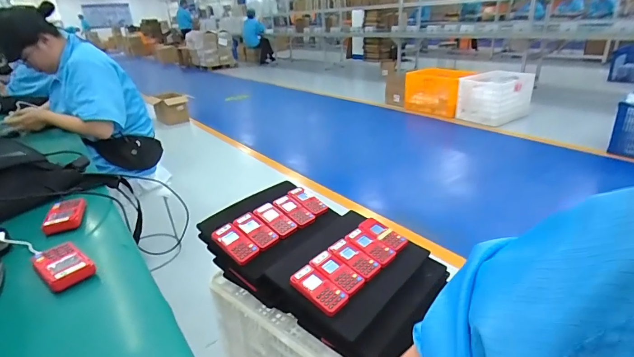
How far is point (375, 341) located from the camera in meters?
0.710

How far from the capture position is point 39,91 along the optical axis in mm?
1704

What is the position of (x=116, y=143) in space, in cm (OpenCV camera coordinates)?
(-76.2, -13.5, 137.6)

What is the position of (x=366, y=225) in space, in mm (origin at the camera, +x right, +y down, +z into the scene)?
(131, 123, 953)

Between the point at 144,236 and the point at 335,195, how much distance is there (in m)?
1.130

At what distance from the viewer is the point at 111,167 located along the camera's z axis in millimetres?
1401

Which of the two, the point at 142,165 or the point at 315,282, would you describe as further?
the point at 142,165

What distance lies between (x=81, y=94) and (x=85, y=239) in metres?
0.766

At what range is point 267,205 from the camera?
39.69 inches

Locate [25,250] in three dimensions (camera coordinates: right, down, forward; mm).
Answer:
(-508, 125, 631)

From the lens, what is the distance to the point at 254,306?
955mm

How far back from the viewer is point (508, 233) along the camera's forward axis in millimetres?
2163

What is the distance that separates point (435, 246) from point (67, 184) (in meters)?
1.508

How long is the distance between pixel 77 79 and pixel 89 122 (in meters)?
0.147

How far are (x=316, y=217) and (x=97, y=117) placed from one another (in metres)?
0.884

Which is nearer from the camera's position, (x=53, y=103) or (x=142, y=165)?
(x=53, y=103)

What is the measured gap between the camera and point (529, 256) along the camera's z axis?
8.32 inches

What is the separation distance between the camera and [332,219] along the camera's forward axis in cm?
103.4

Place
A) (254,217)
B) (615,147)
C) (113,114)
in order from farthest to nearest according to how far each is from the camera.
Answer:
1. (615,147)
2. (113,114)
3. (254,217)

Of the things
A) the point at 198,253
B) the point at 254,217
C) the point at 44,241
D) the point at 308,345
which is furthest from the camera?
the point at 198,253

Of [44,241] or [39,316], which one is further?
[44,241]

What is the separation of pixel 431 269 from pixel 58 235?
811 millimetres

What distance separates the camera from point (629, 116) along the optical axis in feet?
6.426
